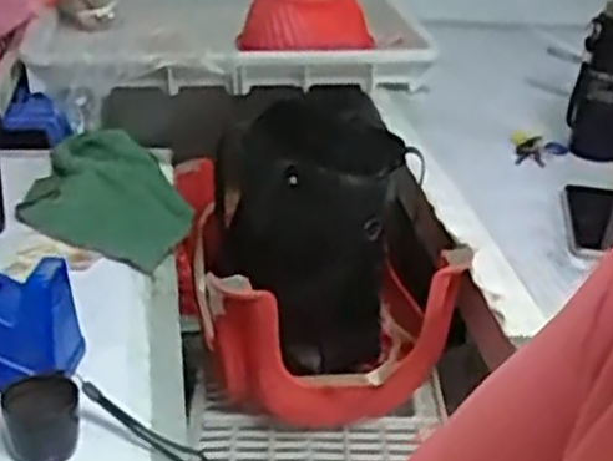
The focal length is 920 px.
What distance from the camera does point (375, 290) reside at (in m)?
1.014

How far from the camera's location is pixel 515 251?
0.979 metres

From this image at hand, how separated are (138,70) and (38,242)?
39.1cm

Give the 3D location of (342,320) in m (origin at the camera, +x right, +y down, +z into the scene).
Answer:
(0.038, 0.096, 0.971)

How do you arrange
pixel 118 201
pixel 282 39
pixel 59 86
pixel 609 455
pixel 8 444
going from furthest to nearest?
pixel 282 39
pixel 59 86
pixel 118 201
pixel 8 444
pixel 609 455

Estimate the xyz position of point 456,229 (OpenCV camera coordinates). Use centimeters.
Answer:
(16.2, -0.1, 99.3)

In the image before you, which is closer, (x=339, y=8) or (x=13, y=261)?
(x=13, y=261)

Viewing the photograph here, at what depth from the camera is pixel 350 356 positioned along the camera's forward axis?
1008 mm

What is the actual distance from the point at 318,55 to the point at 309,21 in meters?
0.114

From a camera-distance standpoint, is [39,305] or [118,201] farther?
[118,201]

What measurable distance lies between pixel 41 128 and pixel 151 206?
26.9 cm

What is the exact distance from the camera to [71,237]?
38.31 inches

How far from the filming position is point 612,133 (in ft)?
3.949

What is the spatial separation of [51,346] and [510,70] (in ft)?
3.232

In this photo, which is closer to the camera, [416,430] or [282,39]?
[416,430]

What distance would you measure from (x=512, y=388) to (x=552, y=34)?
1.532 metres

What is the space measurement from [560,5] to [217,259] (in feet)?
3.244

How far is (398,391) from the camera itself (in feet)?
2.992

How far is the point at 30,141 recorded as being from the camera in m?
1.206

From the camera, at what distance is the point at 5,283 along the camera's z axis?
28.57 inches

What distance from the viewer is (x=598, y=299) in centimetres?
27.0

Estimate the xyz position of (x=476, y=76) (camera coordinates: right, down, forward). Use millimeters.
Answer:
(266, -240, 1448)

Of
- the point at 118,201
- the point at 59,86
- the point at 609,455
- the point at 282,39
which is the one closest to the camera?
the point at 609,455
